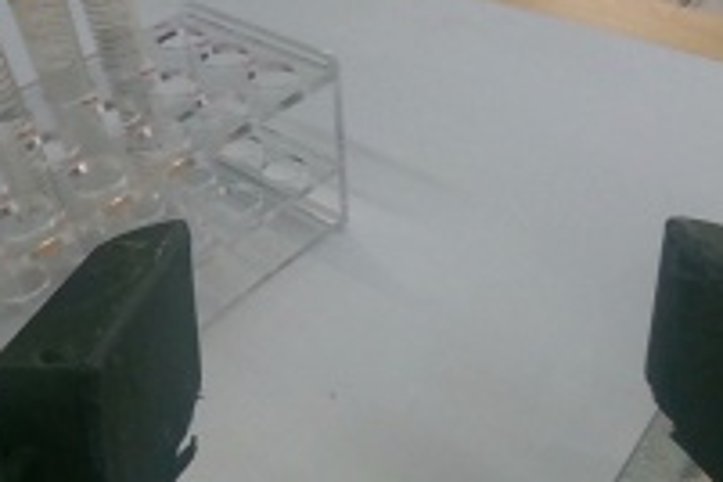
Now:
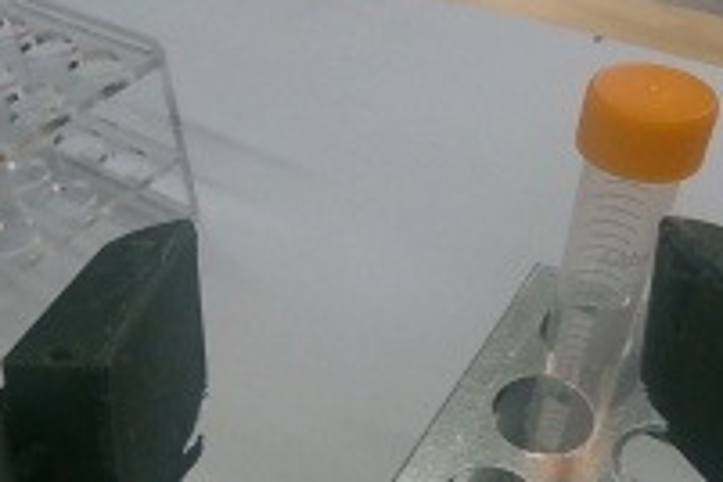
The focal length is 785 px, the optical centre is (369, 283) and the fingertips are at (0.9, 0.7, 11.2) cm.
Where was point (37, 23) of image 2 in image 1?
[214, 34]
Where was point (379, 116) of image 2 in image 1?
[517, 136]
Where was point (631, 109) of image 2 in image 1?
out of view
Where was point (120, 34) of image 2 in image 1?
[297, 48]
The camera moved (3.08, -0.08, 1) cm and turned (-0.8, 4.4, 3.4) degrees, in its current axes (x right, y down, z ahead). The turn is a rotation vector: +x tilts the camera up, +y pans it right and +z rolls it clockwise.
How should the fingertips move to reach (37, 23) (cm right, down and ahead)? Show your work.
Same point in image 1: (214, 34)
Lens distortion: small
Without the rotation = (214, 34) rotated by (0.8, -4.4, -3.4) degrees = (134, 29)
Parallax in x = 134 − 37 = 97 px
Pixels from centre = 134 − 369 = -235 px
Depth = (focal length × move right − pixels from centre × move ahead) / parallax = (785 × 3.08 − (-235) × 1) / 97 = (2417.8 − (-235)) / 97 = 2652.8 / 97 = 27.3 cm
Right of the camera ≈ -11.7 cm
Down from the camera ≈ -9.2 cm
From the fingertips = (right, down, depth) − fingertips = (-11.7, -9.2, 27.3) − (0.9, 0.7, 11.2) = (-12.6, -9.9, 16.1) cm
Between the fingers? no
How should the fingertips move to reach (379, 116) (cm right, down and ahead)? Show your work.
Same point in image 1: (517, 136)
Lens distortion: small
Without the rotation = (517, 136) rotated by (0.8, -4.4, -3.4) degrees = (447, 120)
Parallax in x = 447 − 379 = 68 px
Pixels from centre = 447 − 369 = 78 px
Depth = (focal length × move right − pixels from centre × move ahead) / parallax = (785 × 3.08 − 78 × 1) / 68 = (2417.8 − 78) / 68 = 2339.8 / 68 = 34.4 cm
Right of the camera = (x − centre x) × depth / focal length = (379 − 369) × 34.4 / 785 = 0.4 cm
Down from the camera = (y − centre y) × depth / focal length = (116 − 283) × 34.4 / 785 = -7.3 cm
From the fingertips = (right, down, depth) − fingertips = (0.4, -7.3, 34.4) − (0.9, 0.7, 11.2) = (-0.5, -8.0, 23.2) cm
Between the fingers? no
